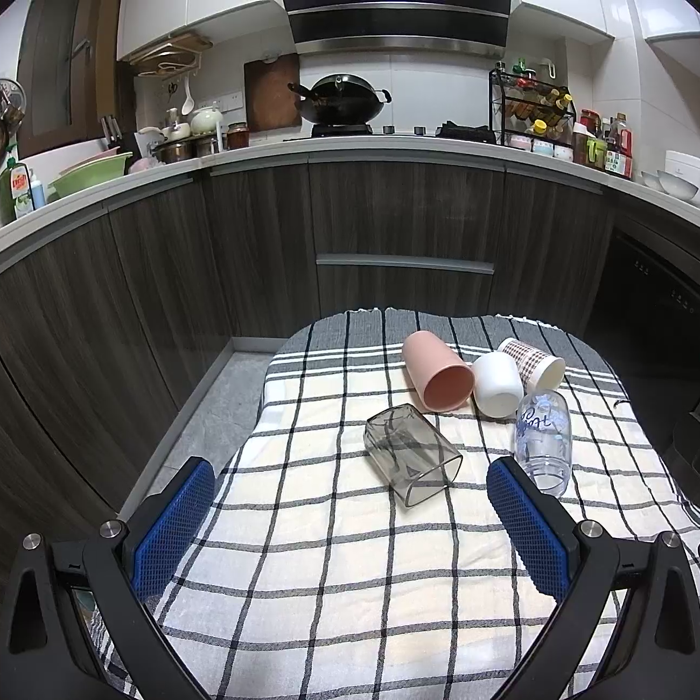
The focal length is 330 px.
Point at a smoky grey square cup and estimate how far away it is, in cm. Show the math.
Location: (411, 455)
Edges: (378, 473), (439, 431)
Span in pixels = sqrt((439 - 378)^2 + (473 - 431)^2) = 74 px
True span ≈ 7.4 cm
Distance = focal length * true span / span in pixels = 330 * 7.4 / 74 = 33.0 cm
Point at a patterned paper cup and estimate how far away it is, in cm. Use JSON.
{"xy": [535, 362], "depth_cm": 40.1}
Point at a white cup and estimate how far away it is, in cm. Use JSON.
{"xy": [498, 384], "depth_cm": 37.9}
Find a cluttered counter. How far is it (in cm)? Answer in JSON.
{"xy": [258, 154], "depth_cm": 85.4}
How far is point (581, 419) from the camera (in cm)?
39.1
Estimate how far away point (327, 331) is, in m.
0.589
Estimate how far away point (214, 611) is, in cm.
21.6
